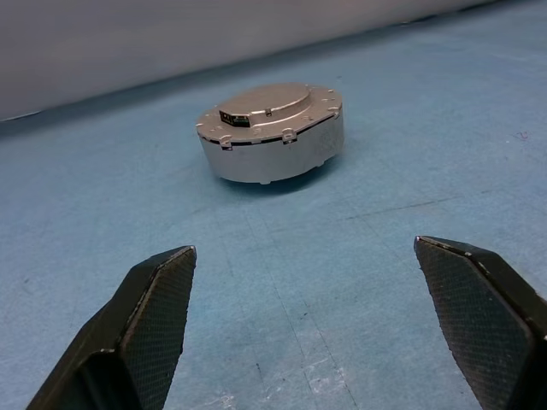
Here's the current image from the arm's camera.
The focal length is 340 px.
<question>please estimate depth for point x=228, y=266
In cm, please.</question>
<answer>17</answer>
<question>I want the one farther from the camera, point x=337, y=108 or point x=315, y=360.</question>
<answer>point x=337, y=108</answer>
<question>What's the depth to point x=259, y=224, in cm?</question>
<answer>19</answer>
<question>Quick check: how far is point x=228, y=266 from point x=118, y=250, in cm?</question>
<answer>7</answer>
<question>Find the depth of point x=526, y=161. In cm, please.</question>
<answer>20</answer>
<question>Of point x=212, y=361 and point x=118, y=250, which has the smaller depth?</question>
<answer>point x=212, y=361</answer>
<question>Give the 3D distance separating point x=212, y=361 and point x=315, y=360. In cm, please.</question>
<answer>4</answer>
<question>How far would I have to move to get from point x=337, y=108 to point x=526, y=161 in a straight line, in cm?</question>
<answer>12</answer>
